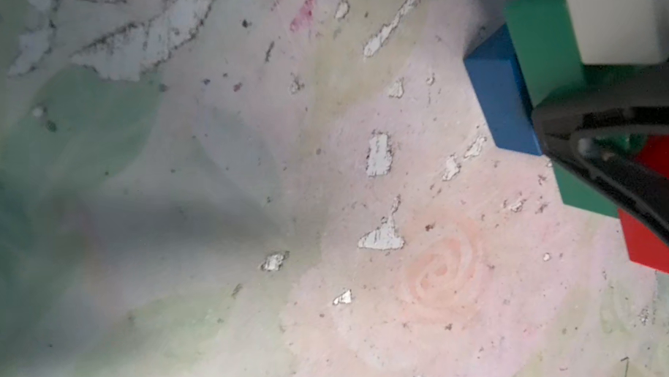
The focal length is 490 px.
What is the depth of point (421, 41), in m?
0.140
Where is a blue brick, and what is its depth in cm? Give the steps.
Pixel: (494, 75)
Endpoints: (485, 40), (517, 151)
Size in pixels = √((517 - 485)² + (151 - 40)²) = 116 px
Real size ≈ 3.3 cm
Distance from the camera = focal length · real size / size in pixels = 490 · 3.3 / 116 = 13.9 cm
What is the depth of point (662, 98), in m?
0.100
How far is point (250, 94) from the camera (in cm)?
12.0
